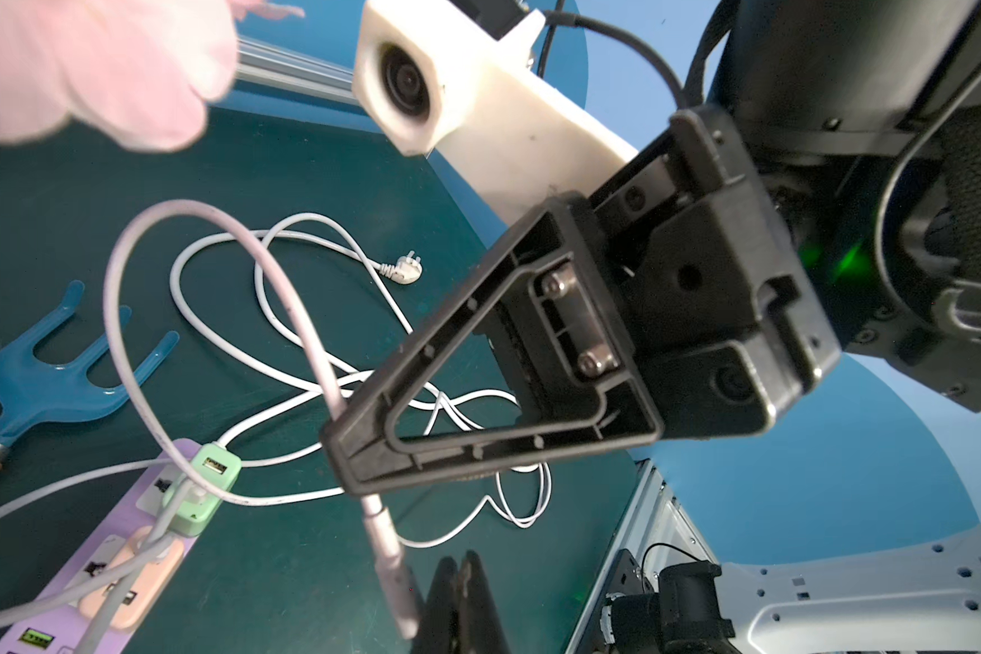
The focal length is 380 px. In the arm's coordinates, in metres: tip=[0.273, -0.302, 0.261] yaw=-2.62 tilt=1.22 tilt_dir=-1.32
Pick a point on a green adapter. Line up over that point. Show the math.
Green adapter: at (211, 472)
Spot straight below the gripper: (248, 626)
Offset right in the image ≈ -0.055 m
Offset up in the image ≈ 0.066 m
Image right, in the arm's axes = (cos(yaw), sin(yaw)) = (cos(-2.62), sin(-2.62)) = (-0.867, -0.498)
Image up, in the arm's axes = (-sin(yaw), cos(yaw)) = (0.498, -0.867)
Move = offset right × image right + offset up × image up = -0.055 × (-0.867, -0.498) + 0.066 × (0.498, -0.867) = (0.081, -0.030) m
New position = tip + move = (0.273, -0.302) + (0.081, -0.030) = (0.354, -0.332) m
Distance to move = √(0.081² + (-0.030)²) = 0.086 m
Lined up to begin with (within 0.02 m)? 0.086 ≥ 0.02, so no
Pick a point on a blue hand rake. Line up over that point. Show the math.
Blue hand rake: at (46, 377)
Spot straight below the gripper: (248, 626)
Offset right in the image ≈ -0.164 m
Offset up in the image ≈ 0.121 m
Image right, in the arm's axes = (cos(yaw), sin(yaw)) = (cos(-2.62), sin(-2.62)) = (-0.867, -0.498)
Image up, in the arm's axes = (-sin(yaw), cos(yaw)) = (0.498, -0.867)
Move = offset right × image right + offset up × image up = -0.164 × (-0.867, -0.498) + 0.121 × (0.498, -0.867) = (0.202, -0.023) m
New position = tip + move = (0.273, -0.302) + (0.202, -0.023) = (0.475, -0.325) m
Distance to move = √(0.202² + (-0.023)²) = 0.203 m
Lined up to begin with (within 0.02 m)? 0.203 ≥ 0.02, so no
